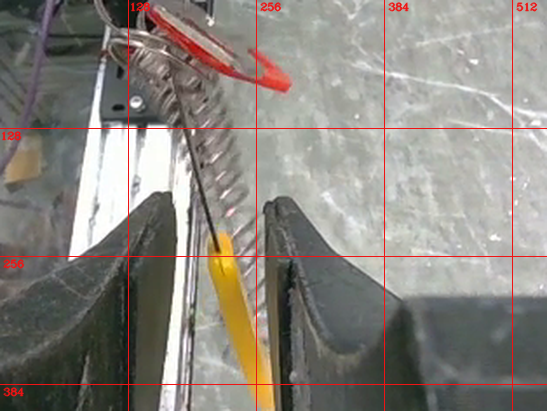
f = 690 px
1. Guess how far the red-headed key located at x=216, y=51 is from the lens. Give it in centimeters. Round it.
Estimated at 14 cm.
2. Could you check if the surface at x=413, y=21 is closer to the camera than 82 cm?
Yep.
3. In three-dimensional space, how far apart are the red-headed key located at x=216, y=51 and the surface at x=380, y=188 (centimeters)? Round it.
The distance is about 37 cm.
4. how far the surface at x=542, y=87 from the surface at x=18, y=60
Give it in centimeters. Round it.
44 cm
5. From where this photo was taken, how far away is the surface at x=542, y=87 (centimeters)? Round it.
It's about 52 cm away.
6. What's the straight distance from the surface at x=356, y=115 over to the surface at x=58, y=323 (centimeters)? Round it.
It's about 46 cm.
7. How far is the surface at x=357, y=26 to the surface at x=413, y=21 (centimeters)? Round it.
~5 cm
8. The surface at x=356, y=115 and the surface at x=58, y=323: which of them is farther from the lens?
The surface at x=356, y=115 is further.
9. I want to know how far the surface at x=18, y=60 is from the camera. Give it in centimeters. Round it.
Its depth is about 59 cm.
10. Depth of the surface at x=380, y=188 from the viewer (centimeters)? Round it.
Approximately 50 cm.
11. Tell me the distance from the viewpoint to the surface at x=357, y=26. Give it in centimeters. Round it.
55 cm, roughly.
